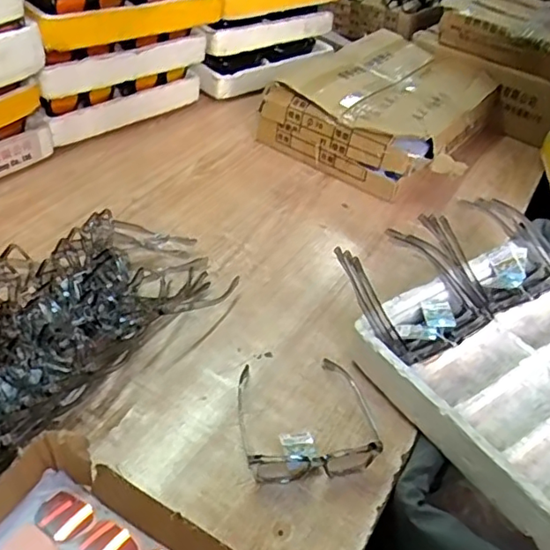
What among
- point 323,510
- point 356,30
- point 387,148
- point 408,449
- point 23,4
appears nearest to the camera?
point 323,510

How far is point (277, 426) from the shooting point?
64.7 centimetres

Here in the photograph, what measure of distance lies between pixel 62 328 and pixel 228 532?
0.28 m

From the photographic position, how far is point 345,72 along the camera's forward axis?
1066 mm

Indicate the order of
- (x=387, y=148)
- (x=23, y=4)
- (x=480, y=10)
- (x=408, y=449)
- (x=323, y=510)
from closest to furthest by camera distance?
(x=323, y=510)
(x=408, y=449)
(x=23, y=4)
(x=387, y=148)
(x=480, y=10)

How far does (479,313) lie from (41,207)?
0.68 metres

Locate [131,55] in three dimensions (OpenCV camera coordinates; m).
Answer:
(-0.257, -0.394, 1.021)

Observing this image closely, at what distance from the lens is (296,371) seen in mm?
707

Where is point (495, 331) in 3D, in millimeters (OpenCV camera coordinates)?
(284, 73, 730)

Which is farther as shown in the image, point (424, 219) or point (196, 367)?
point (424, 219)

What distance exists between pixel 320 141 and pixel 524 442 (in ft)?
2.03

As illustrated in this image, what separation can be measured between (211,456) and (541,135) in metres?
0.96

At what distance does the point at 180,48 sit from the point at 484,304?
75.7cm

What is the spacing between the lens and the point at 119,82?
104.2 centimetres

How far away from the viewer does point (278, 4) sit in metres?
1.19

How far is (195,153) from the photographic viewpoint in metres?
1.07

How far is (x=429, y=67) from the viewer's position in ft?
3.84

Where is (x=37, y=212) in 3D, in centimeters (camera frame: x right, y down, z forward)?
(-37.6, -9.8, 89.9)

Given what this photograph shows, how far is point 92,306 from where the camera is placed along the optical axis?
0.69 metres

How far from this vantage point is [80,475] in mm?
555

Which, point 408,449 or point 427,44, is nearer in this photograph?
point 408,449

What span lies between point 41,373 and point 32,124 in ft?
1.83
